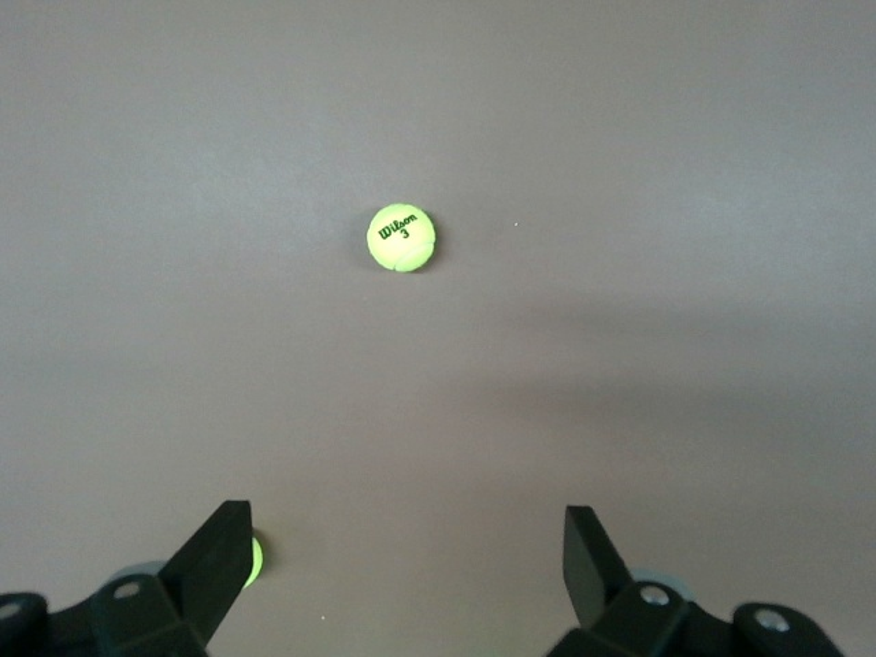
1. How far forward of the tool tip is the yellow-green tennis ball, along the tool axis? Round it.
14 in
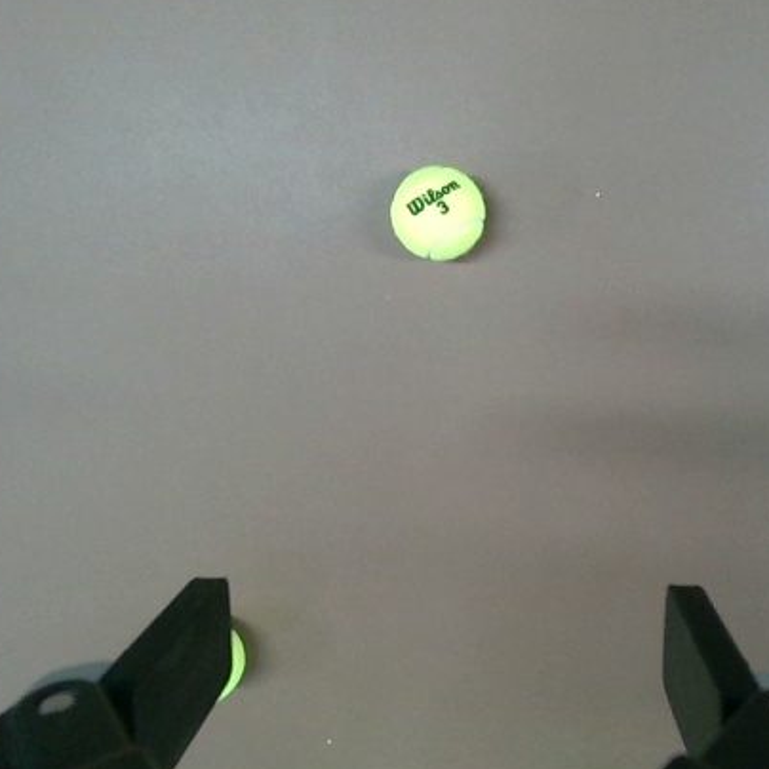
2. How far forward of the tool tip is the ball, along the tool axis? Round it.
14 in
